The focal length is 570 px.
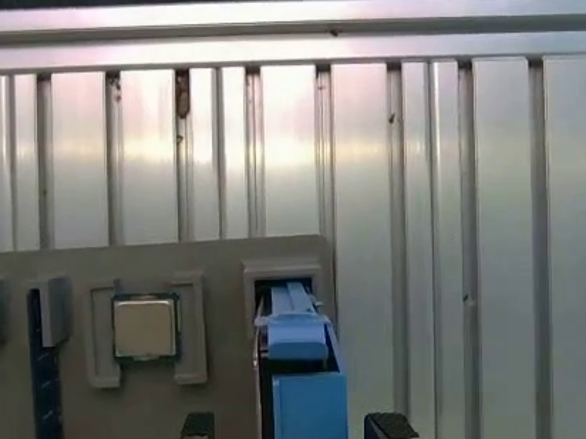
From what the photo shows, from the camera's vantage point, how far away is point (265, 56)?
12.54 inches

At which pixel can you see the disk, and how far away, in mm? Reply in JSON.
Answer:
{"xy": [303, 399], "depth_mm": 159}

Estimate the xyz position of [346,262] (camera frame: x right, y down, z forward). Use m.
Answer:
(0.030, 0.024, 0.321)

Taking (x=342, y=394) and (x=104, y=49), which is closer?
(x=342, y=394)

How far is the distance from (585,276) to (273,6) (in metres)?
0.232

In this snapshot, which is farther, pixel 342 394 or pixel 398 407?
pixel 398 407

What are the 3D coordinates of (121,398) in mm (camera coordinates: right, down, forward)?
(-95, 99, 305)

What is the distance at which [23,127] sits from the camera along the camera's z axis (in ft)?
1.026

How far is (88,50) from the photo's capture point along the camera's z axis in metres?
0.314

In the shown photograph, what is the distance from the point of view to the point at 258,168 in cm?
32.0

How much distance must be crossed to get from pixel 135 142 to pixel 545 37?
0.239 metres

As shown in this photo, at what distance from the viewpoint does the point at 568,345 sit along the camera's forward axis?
12.83 inches

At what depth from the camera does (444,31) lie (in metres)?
0.326

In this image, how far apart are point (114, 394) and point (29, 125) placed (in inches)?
6.29

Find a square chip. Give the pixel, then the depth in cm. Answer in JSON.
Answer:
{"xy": [145, 327], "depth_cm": 29.4}

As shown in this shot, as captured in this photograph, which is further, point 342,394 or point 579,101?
point 579,101

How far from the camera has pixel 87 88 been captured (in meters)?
0.314

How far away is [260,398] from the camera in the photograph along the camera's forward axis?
163mm

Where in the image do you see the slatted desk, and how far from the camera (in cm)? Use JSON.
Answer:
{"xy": [514, 226], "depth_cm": 32.6}

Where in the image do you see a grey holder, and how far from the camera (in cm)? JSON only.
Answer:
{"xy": [216, 272], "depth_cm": 30.8}

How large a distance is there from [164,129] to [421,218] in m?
0.154
